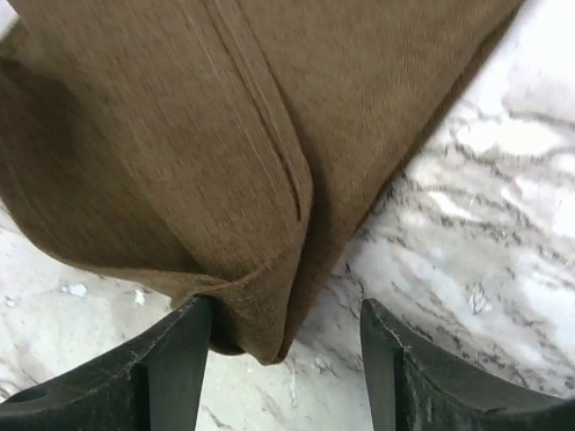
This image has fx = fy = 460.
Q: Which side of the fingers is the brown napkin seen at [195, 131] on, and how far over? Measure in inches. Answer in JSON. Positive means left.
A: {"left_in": 1.5}
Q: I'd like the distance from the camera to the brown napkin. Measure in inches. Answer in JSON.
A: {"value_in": 7.7}
